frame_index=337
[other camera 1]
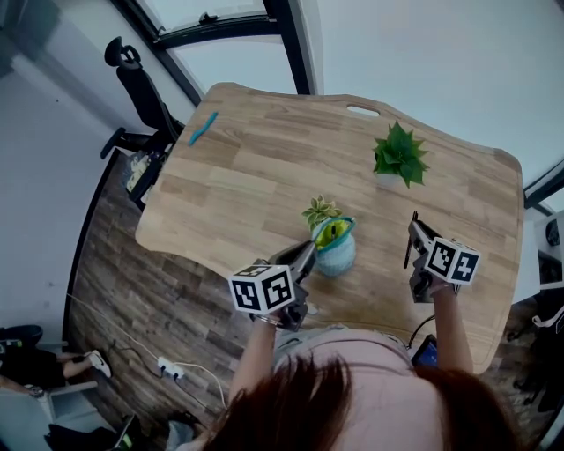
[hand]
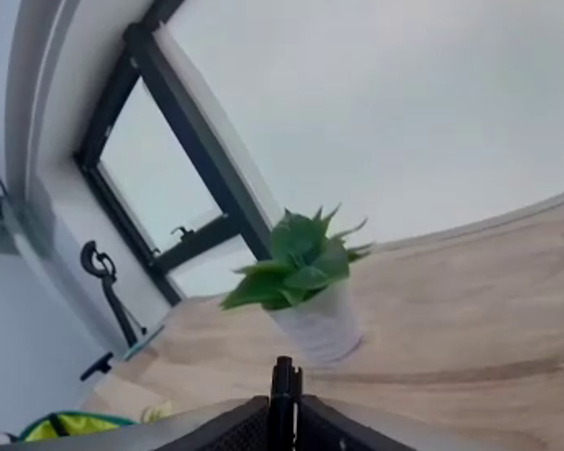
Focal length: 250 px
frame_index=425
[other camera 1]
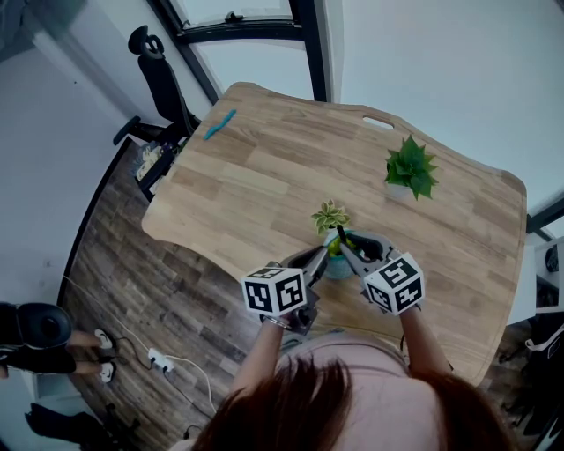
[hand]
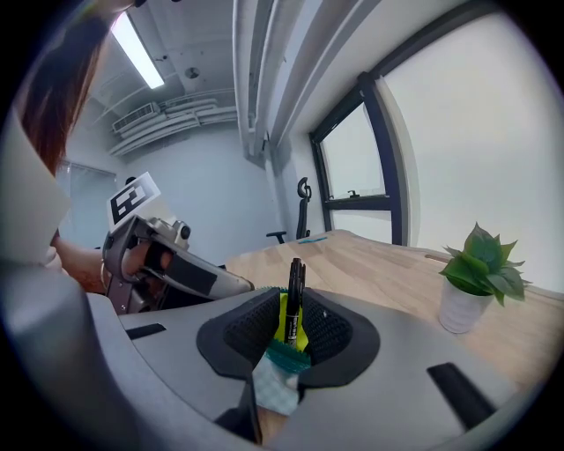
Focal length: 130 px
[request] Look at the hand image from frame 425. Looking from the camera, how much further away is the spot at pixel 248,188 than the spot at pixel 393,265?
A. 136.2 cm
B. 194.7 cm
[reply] B.
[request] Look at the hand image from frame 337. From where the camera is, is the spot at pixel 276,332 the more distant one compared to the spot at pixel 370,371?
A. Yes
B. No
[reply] A.
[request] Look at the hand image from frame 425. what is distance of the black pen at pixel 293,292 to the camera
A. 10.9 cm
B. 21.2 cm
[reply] A.
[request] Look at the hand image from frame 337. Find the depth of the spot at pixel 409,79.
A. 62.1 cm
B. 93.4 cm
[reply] A.
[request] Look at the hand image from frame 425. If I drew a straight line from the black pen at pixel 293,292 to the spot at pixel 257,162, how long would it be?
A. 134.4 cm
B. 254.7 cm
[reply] B.
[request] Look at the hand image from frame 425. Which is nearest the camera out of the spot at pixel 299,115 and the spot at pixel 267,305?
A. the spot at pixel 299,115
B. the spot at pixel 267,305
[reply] B.
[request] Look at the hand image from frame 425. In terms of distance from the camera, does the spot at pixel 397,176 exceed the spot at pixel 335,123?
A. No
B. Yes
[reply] A.
